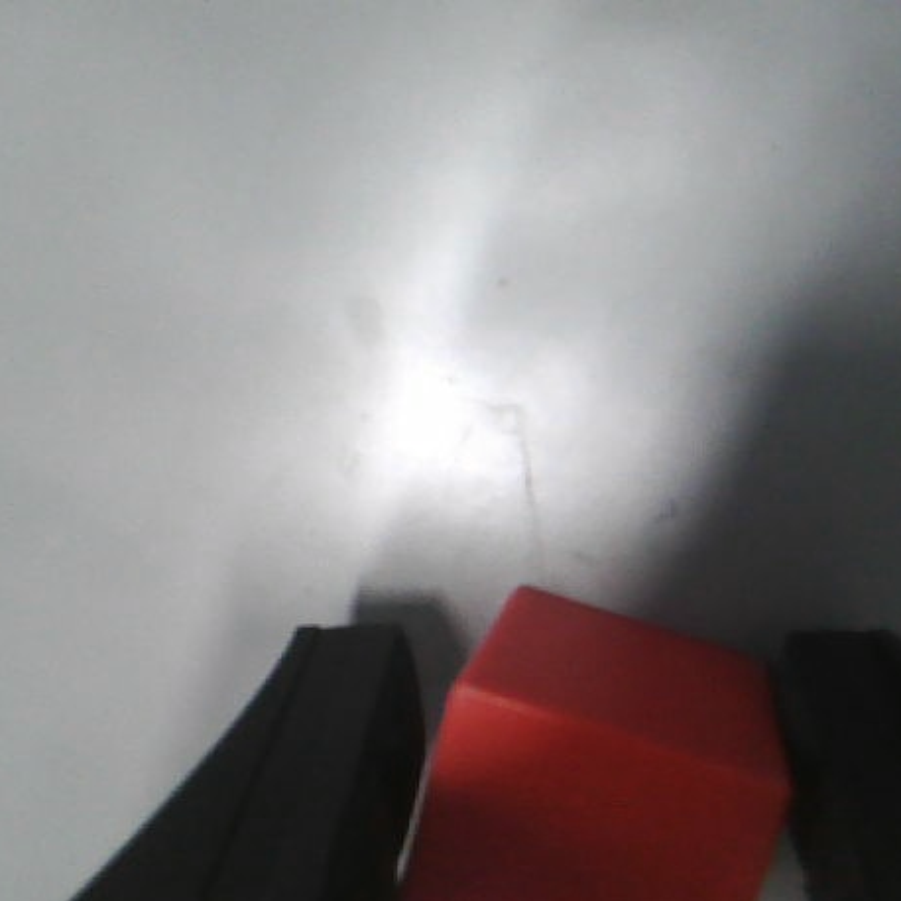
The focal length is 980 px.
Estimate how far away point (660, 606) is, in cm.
13.0
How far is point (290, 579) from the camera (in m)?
0.14
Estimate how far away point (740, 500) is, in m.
0.13
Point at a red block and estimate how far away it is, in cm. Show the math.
Position in the image: (608, 787)
Opposite edges: (433, 759), (773, 842)
Span in the image = √((773 − 433)² + (842 − 759)²) = 350 px
Real span ≈ 3.4 cm
Depth = focal length × real span ÷ span in the image = 980 × 3.4 ÷ 350 = 9.5 cm
